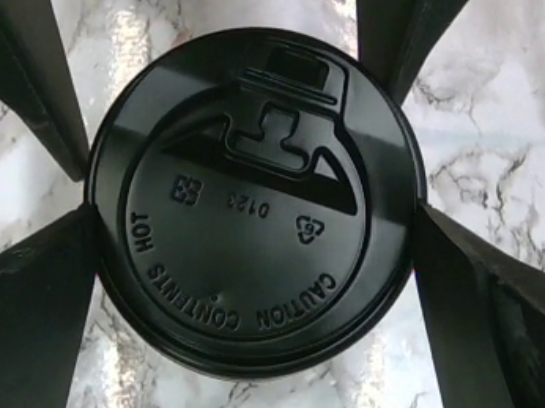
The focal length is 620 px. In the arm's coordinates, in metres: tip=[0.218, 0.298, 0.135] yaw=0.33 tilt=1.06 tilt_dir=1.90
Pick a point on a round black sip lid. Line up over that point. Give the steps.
Round black sip lid: at (254, 188)
Spot straight below the gripper: (253, 226)
Gap right in the picture ~ 0.000 m
Gap up in the picture ~ 0.009 m
Picture right, in the arm's axes = (cos(yaw), sin(yaw)) = (cos(0.33), sin(0.33)) = (0.946, 0.324)
Picture up, in the arm's axes = (-sin(yaw), cos(yaw)) = (-0.324, 0.946)
Move = gap right * picture right + gap up * picture up = 0.000 * (0.946, 0.324) + 0.009 * (-0.324, 0.946) = (-0.003, 0.009) m
New position = tip + move = (0.218, 0.298) + (-0.003, 0.009) = (0.215, 0.307) m
Length of the move = sqrt((-0.003)**2 + 0.009**2) = 0.009 m
Lined up before moving (within 0.02 m)? 0.009 < 0.02, so yes
